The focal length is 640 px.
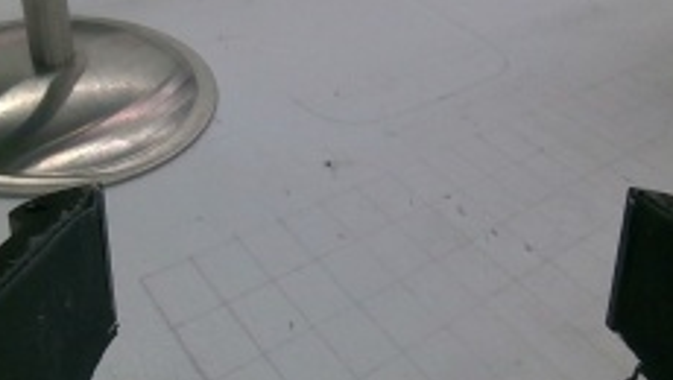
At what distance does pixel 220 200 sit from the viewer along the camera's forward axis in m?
0.26

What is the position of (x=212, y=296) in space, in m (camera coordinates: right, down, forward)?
(-0.043, 0.037, 0.217)

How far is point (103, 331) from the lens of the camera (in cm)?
9.4

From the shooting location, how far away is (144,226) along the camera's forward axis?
0.24 meters

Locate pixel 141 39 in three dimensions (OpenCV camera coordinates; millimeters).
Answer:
(-102, -79, 326)

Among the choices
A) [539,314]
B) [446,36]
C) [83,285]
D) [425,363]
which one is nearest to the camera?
[83,285]

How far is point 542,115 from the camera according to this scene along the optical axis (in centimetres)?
34.0

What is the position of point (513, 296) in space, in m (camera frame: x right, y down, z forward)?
(0.065, 0.039, 0.239)

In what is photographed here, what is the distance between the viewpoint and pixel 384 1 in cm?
42.2

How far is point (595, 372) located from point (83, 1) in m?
0.33

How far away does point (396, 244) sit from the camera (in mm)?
250

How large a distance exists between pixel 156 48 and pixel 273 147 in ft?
0.30

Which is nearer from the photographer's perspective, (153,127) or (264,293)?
(264,293)

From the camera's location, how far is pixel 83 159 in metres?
0.26

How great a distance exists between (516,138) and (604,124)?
0.06 meters

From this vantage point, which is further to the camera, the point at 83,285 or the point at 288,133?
the point at 288,133

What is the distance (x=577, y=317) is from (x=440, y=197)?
0.240 ft

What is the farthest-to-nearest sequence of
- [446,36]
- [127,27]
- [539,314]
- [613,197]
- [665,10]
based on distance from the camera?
[665,10], [446,36], [127,27], [613,197], [539,314]

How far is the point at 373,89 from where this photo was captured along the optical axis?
13.24 inches

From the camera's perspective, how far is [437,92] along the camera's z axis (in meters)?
0.34

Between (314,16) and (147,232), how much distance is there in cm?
20.8

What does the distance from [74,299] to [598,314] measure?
20.5 centimetres
